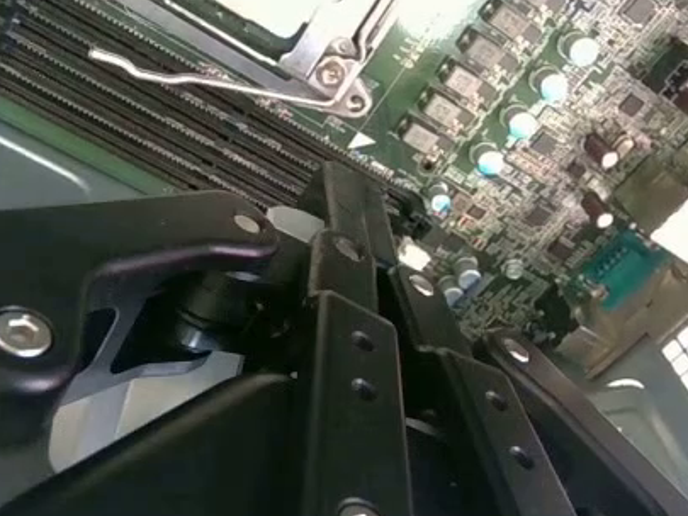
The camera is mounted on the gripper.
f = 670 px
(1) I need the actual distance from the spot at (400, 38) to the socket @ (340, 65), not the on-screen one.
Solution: About 2.0 cm.
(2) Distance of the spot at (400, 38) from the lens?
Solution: 19.8 cm or so.
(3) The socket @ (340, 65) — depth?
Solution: It's about 19.6 cm away.
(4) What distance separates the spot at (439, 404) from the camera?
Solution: Looks like 9.7 cm.
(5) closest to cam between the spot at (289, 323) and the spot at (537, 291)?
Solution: The nearer one is the spot at (289, 323).
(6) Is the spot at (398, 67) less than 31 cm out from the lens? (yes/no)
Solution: Yes
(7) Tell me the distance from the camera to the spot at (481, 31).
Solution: 19.8 cm.
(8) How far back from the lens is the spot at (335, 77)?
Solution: Somewhere near 19.9 cm.
